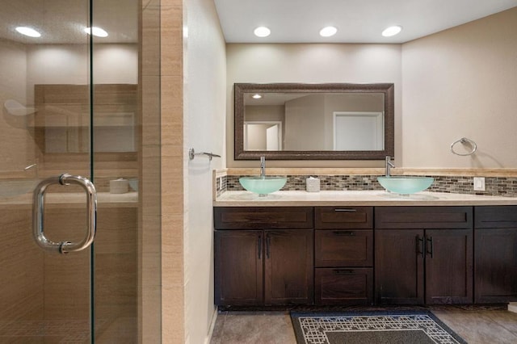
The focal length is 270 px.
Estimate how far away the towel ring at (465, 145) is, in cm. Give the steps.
Edge pixels: (450, 147), (477, 147)
Real size ≈ 24.0 cm
Size in the image = 477 - 450 = 27 px
Distance = focal length * real size / size in the image = 270 * 24.0 / 27 = 240.0 cm
